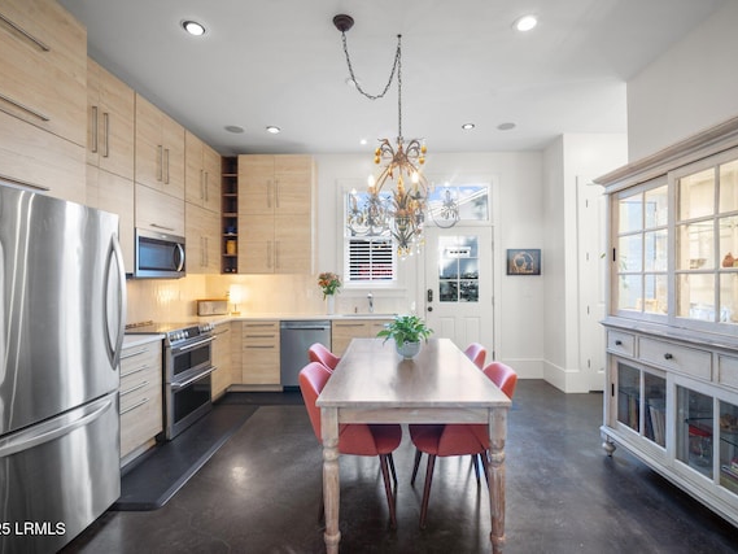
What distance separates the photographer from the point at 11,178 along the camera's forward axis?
170 cm

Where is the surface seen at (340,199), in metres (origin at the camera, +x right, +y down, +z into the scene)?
(-0.39, -1.08, 4.71)

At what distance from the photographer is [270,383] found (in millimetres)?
4186

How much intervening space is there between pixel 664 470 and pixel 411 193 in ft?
7.78

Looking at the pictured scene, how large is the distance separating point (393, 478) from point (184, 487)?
55.5 inches

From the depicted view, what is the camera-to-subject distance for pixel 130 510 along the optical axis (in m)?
2.09

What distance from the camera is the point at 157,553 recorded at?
5.78 feet

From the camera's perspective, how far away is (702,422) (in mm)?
1894

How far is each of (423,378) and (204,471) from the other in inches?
71.7

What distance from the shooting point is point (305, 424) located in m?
3.25

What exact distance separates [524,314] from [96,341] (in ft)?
14.8

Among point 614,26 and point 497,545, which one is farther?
point 614,26

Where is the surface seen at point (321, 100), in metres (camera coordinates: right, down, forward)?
(-0.46, -1.70, 3.26)

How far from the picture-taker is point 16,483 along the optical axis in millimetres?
1550

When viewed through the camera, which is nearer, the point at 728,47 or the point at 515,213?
the point at 728,47

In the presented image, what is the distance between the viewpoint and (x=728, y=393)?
1702 millimetres

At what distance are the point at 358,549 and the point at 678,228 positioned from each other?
2.65 metres

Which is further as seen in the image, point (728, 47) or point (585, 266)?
point (585, 266)

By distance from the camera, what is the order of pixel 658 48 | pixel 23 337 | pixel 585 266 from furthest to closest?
pixel 585 266
pixel 658 48
pixel 23 337

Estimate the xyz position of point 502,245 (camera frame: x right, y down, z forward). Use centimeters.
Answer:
(185, -43, 461)

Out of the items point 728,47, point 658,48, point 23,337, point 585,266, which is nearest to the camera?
point 23,337

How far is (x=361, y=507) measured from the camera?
2055 millimetres

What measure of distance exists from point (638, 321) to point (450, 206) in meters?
1.57
